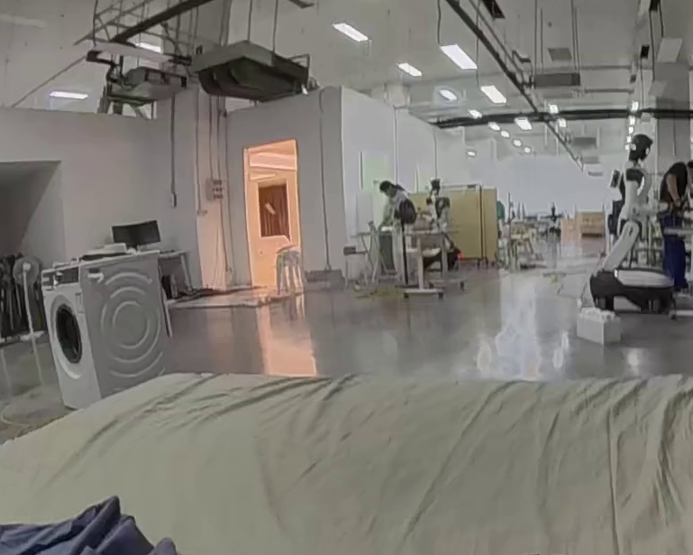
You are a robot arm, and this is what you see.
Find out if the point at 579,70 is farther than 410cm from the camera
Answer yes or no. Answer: Yes
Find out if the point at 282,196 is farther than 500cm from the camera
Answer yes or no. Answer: Yes
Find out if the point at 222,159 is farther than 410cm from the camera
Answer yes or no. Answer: Yes
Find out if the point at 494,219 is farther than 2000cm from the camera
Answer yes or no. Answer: No
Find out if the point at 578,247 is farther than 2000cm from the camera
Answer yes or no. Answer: No
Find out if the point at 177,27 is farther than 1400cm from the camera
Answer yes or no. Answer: No
